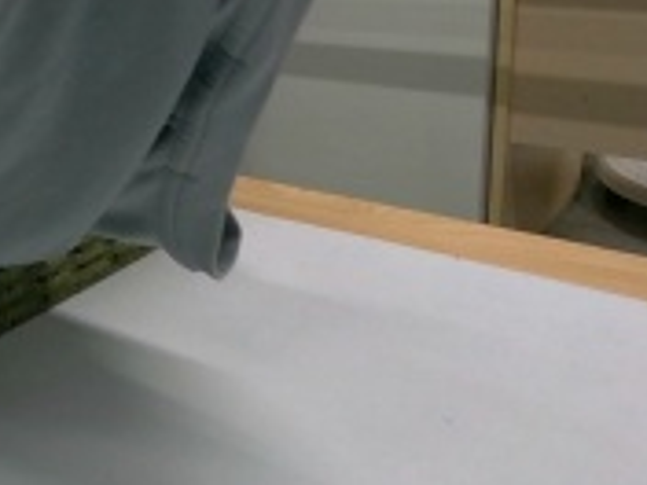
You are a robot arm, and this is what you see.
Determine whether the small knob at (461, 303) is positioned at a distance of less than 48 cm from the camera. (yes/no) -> I can't spot any small knob.
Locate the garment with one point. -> (79, 60)
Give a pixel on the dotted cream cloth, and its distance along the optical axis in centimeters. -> I can't see the dotted cream cloth here.
